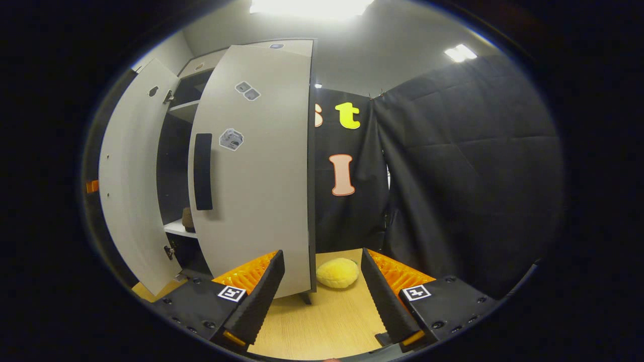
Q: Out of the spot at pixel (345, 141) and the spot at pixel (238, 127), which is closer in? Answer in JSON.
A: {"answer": "spot at pixel (238, 127)"}
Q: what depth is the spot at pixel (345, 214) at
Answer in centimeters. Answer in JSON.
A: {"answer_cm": 109.2}
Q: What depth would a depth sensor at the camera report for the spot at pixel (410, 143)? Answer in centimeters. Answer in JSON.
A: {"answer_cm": 84.2}
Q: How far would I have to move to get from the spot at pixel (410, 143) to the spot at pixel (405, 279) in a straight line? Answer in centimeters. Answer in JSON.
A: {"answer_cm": 96.6}
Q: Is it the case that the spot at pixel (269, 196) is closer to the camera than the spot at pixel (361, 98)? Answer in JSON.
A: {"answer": true}
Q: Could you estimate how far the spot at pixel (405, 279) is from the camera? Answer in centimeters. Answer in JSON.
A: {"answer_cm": 8.1}
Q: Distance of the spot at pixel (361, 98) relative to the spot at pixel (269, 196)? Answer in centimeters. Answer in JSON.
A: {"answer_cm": 133.2}
